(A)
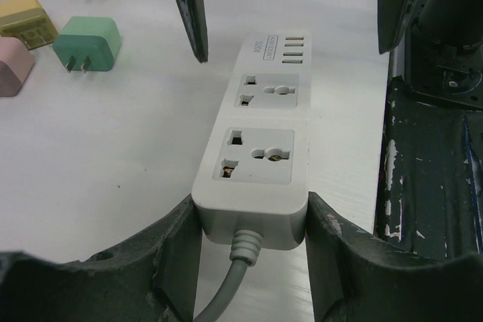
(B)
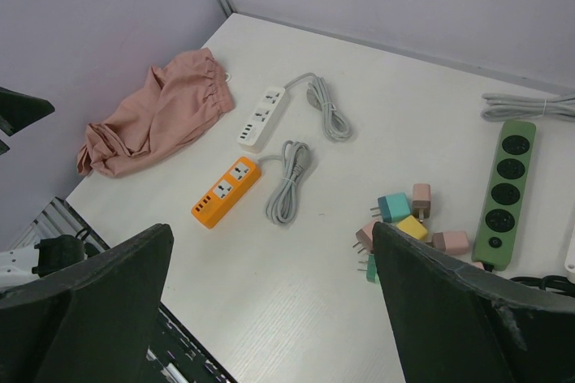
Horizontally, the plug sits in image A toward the left.
